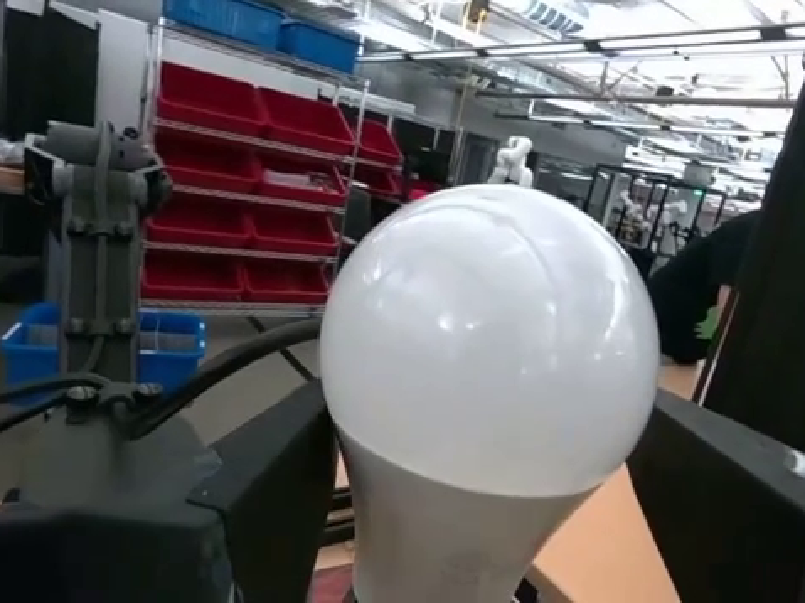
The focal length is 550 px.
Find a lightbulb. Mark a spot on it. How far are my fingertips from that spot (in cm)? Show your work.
Where the fingertips would meet: at (481, 395), depth ≈ 10.9 cm
Lightbulb: at (489, 357), depth ≈ 8.3 cm
Ahead = object depth - fingertip depth = 8.3 - 10.9 = -2.6 cm
Right of the fingertips ≈ -0.1 cm
Down from the fingertips ≈ -1.0 cm
Straight-line distance = √(ahead² + right² + down²) = √((-2.6)² + (-0.1)² + (-1.0)²) = 2.8 cm
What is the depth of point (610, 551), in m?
0.692
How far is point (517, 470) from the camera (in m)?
0.082
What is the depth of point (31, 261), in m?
2.935
